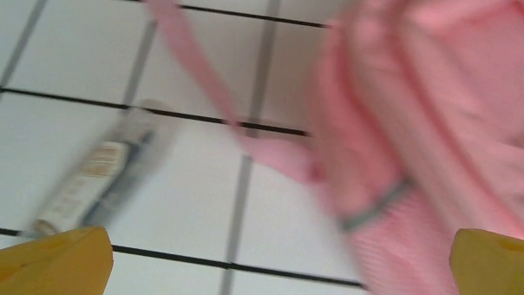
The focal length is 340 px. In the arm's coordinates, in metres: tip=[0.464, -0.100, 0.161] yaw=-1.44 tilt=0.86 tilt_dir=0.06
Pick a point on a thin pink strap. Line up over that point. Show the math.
Thin pink strap: pixel (187, 54)
Going straight down, the gripper lands at: (262, 256)
Offset right in the picture ≈ -0.063 m
Offset up in the picture ≈ 0.155 m
Picture right, in the arm's axes = (cos(yaw), sin(yaw)) = (cos(-1.44), sin(-1.44)) = (0.130, -0.991)
Picture up, in the arm's axes = (-sin(yaw), cos(yaw)) = (0.991, 0.130)
Move = offset right × picture right + offset up × picture up = -0.063 × (0.130, -0.991) + 0.155 × (0.991, 0.130) = (0.145, 0.083) m
Target = tip + move = (0.464, -0.100) + (0.145, 0.083) = (0.609, -0.017) m
Length of the move = √(0.145² + 0.083²) = 0.167 m
Lined up before moving (within 0.02 m)? 0.167 ≥ 0.02, so no
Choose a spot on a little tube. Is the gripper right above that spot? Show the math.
Little tube: pixel (100, 175)
Going straight down, the gripper lands at: (262, 256)
Offset right in the picture ≈ -0.109 m
Offset up in the picture ≈ 0.049 m
Picture right, in the arm's axes = (cos(yaw), sin(yaw)) = (cos(-1.44), sin(-1.44)) = (0.130, -0.991)
Picture up, in the arm's axes = (-sin(yaw), cos(yaw)) = (0.991, 0.130)
Move = offset right × picture right + offset up × picture up = -0.109 × (0.130, -0.991) + 0.049 × (0.991, 0.130) = (0.034, 0.114) m
Target = tip + move = (0.464, -0.100) + (0.034, 0.114) = (0.498, 0.014) m
Length of the move = √(0.034² + 0.114²) = 0.119 m
Lined up (within 0.02 m)? 0.119 ≥ 0.02, so no
